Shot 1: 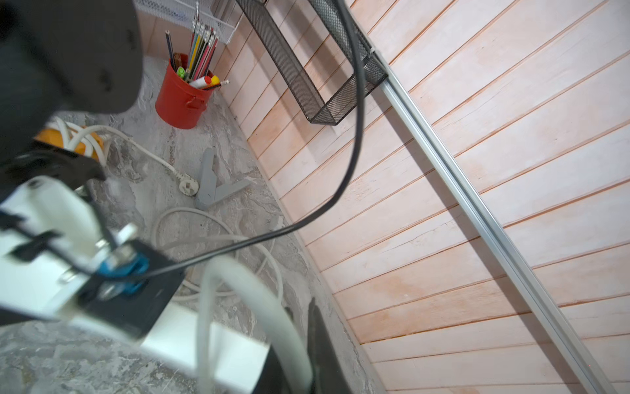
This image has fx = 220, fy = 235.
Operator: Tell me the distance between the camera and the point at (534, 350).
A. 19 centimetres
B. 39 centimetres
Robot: B
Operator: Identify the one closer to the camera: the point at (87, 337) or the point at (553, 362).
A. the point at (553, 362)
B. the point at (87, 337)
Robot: B
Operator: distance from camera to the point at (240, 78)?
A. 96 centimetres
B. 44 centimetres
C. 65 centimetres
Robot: C
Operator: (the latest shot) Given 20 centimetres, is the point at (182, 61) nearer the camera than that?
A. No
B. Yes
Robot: A
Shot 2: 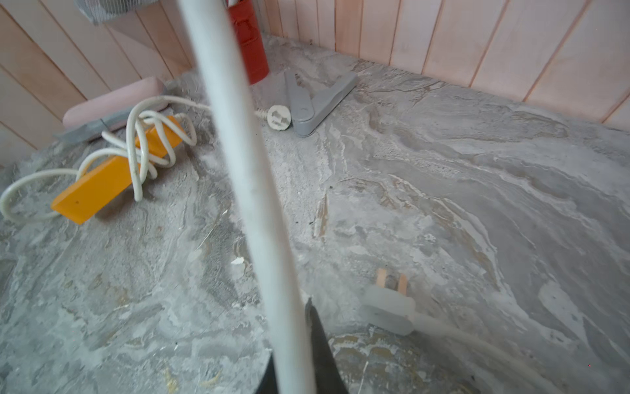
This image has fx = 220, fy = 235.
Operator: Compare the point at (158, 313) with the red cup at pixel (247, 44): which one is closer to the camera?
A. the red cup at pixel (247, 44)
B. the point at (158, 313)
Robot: B
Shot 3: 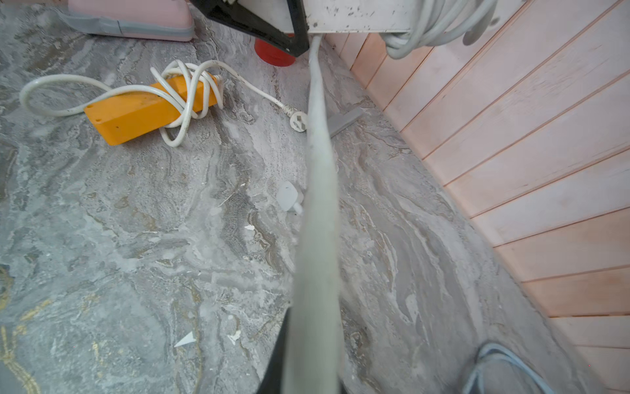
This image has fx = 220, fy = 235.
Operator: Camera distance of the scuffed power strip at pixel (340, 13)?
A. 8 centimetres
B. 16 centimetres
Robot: B
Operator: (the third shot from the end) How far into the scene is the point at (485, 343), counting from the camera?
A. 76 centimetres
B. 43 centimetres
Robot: B
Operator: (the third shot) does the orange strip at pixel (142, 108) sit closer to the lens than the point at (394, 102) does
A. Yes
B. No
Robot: A
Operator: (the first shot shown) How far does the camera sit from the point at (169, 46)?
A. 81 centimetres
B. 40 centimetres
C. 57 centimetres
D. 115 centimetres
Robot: B
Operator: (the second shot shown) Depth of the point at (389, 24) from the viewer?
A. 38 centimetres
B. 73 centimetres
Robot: A
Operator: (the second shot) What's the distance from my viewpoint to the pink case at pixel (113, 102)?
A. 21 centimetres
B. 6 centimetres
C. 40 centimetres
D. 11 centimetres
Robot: C
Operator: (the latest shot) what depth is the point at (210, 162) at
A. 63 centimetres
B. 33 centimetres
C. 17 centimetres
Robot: B
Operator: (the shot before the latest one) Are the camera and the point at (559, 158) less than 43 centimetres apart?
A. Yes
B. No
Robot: A
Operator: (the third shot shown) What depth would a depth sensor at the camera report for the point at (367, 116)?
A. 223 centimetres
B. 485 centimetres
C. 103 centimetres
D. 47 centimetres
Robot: D
